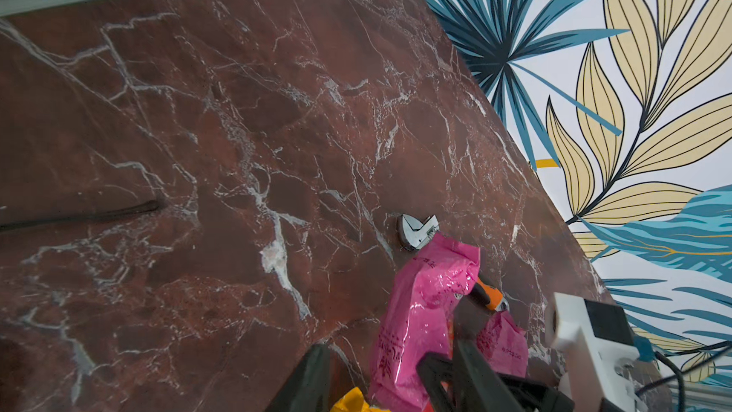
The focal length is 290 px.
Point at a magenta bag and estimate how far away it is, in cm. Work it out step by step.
Position in the image: (438, 277)
Opposite edges: (385, 315), (448, 339)
Span in the image = sqrt((448 - 385)^2 + (339 - 315)^2) = 67 px
Physical span ≈ 4.9 cm
Distance from the camera = focal length * physical span / span in the image = 290 * 4.9 / 67 = 21.2 cm
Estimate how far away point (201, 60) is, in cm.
24.9
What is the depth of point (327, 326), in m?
0.252
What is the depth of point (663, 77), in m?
0.421
